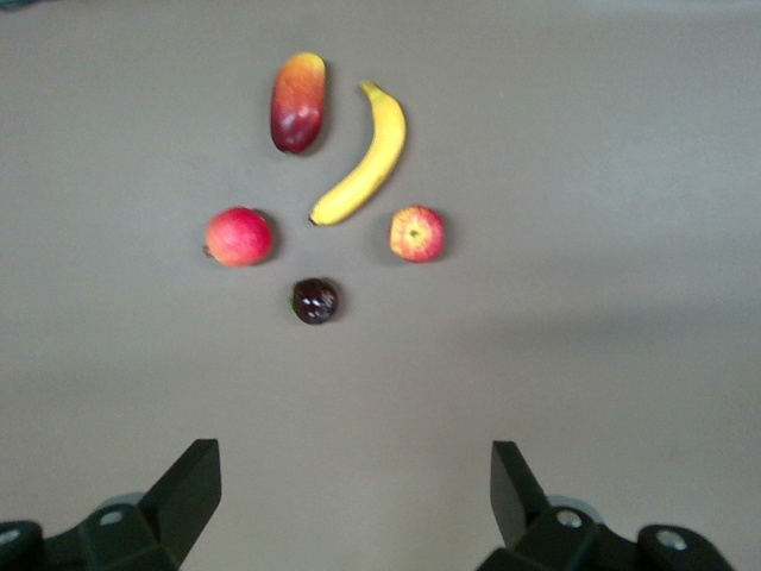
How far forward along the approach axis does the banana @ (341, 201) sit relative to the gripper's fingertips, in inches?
16.6 inches.

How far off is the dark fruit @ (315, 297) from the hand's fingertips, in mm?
Estimated at 422 millimetres.

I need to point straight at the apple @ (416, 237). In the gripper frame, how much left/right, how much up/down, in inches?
In the end effector's frame, pointing the fingers straight at the apple @ (416, 237) calls for a shift of 1.9 inches right and 3.6 inches up.

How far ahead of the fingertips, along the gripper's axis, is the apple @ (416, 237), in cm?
39.2 centimetres along the approach axis.

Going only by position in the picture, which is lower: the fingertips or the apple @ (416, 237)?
In the picture, the fingertips appear lower than the apple @ (416, 237).

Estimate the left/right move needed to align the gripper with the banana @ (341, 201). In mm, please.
43 millimetres left to line up with the banana @ (341, 201).

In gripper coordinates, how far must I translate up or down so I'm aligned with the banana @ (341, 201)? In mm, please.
The gripper's vertical error to the banana @ (341, 201), expressed in its own frame, is 136 millimetres up.

